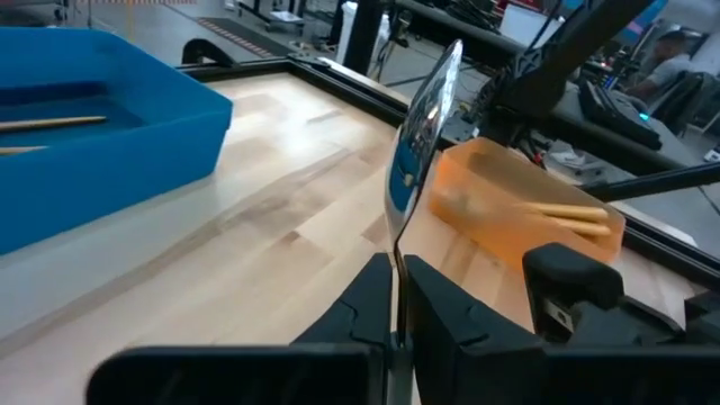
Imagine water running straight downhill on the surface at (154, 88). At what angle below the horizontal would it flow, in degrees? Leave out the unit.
84
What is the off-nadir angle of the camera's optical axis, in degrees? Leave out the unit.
57
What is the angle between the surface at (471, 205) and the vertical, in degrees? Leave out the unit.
2
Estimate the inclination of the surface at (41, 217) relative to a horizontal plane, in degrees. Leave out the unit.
85
